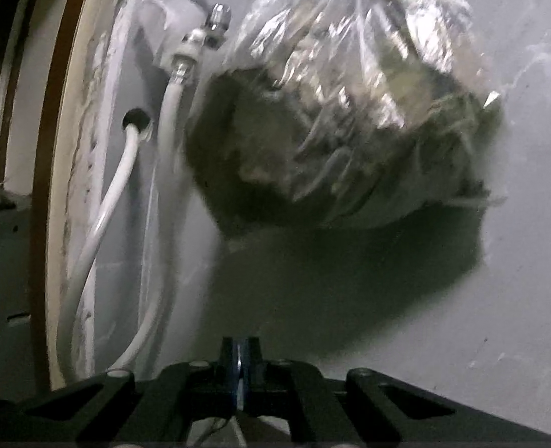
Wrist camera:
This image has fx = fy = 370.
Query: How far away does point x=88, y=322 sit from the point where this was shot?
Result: 53.3 centimetres.
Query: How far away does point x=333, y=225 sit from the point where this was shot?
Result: 28.5 centimetres.
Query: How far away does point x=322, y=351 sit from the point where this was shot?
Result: 40.8 centimetres.
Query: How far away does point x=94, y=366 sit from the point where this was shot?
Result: 54.5 centimetres.
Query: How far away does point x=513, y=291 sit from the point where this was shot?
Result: 29.4 centimetres.
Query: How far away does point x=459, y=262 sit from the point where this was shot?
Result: 32.6 centimetres.
